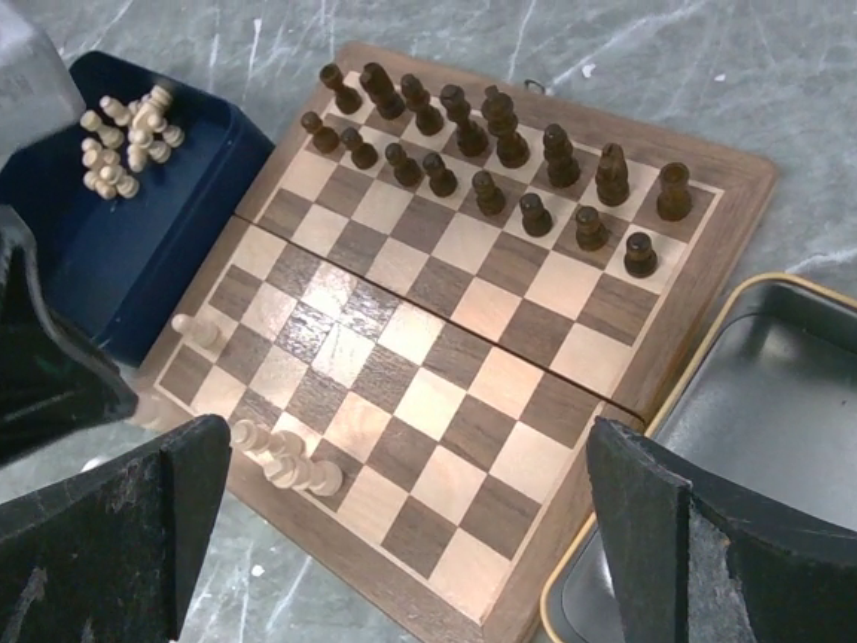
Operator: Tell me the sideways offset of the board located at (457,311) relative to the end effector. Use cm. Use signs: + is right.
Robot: 1.9
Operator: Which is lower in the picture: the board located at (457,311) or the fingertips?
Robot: the fingertips
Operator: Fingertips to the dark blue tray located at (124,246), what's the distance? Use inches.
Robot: 16.5
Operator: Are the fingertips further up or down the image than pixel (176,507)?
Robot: up
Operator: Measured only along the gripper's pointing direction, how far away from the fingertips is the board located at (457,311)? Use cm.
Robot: 16.1
